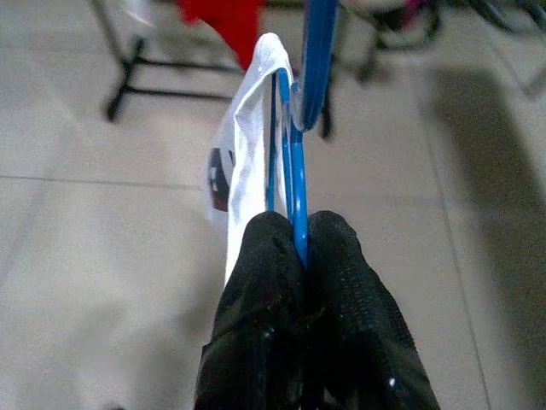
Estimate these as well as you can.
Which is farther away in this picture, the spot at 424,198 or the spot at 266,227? the spot at 424,198
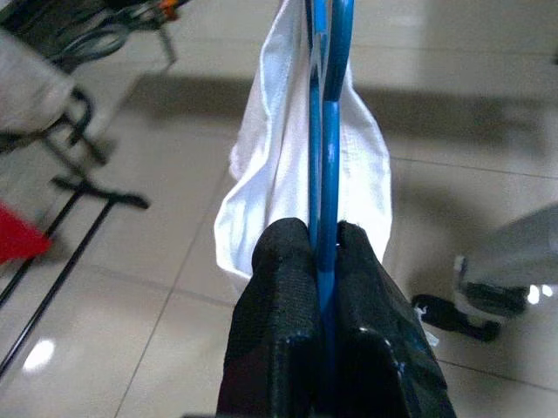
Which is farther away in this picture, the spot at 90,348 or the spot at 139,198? the spot at 139,198
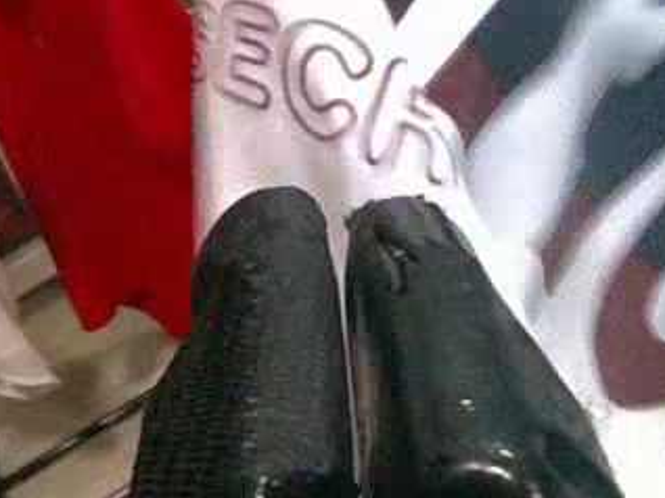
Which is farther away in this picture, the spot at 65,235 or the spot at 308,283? the spot at 65,235
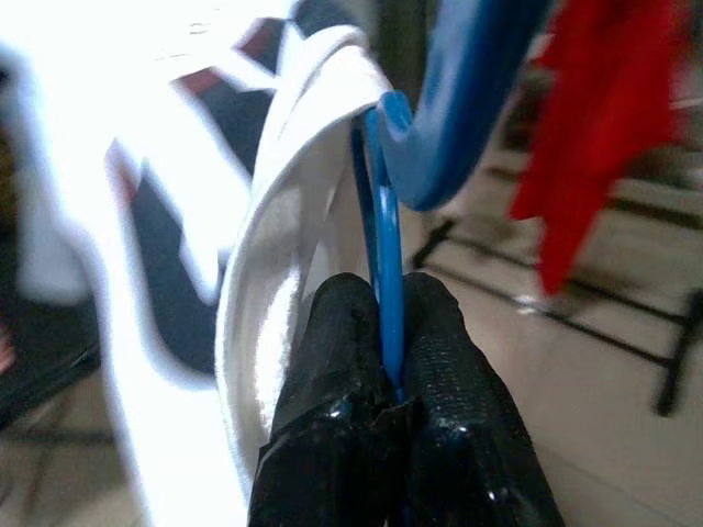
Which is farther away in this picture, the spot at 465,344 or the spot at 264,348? the spot at 264,348
